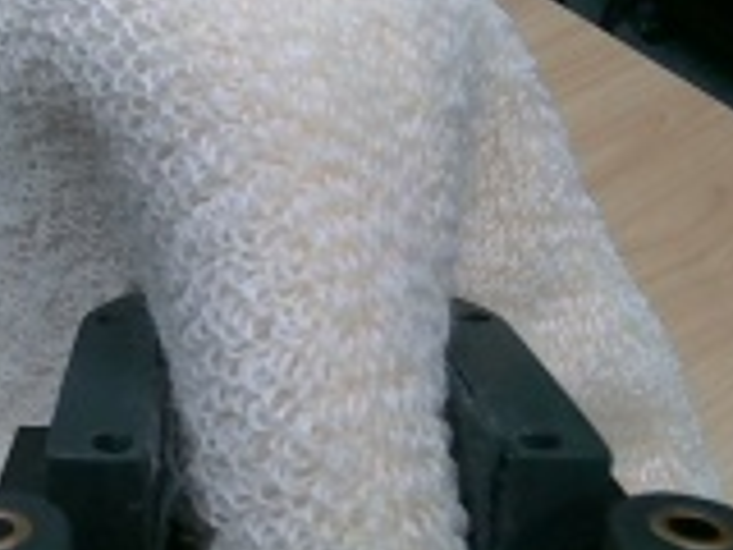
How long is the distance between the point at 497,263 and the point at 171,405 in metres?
0.046

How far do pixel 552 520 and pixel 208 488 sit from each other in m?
0.028

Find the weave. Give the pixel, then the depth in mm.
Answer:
[290, 341], 84 mm

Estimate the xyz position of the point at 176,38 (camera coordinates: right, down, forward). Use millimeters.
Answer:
(-17, -21, 88)

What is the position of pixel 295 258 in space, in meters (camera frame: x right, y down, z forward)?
(-0.006, -0.001, 0.086)

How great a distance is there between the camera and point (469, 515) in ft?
0.284

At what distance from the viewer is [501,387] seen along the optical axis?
0.293 feet

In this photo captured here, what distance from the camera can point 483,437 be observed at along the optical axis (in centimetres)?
8.4

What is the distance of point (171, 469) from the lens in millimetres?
85

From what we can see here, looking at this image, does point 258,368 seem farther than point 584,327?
No

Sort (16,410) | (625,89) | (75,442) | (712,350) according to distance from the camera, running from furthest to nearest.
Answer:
(625,89) → (712,350) → (16,410) → (75,442)

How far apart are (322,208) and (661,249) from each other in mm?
524

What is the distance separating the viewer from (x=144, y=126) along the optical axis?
88 millimetres

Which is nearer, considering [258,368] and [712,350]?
[258,368]

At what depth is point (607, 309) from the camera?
0.124 meters

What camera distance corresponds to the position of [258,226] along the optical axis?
0.282 feet

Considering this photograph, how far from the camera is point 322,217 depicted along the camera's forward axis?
8.7 cm
